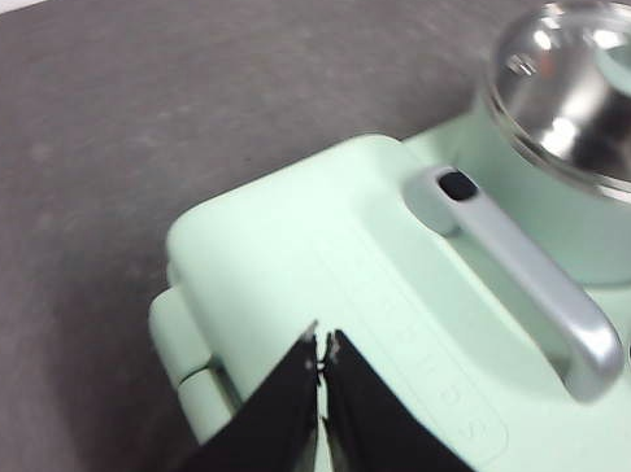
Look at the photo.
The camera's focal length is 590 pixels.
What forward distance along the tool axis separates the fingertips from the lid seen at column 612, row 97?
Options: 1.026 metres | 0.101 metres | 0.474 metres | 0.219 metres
0.219 metres
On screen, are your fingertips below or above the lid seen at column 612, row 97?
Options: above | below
below
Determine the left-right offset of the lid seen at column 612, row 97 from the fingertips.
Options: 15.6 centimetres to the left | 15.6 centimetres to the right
15.6 centimetres to the right
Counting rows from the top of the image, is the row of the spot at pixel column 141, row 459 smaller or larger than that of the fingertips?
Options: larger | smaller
larger
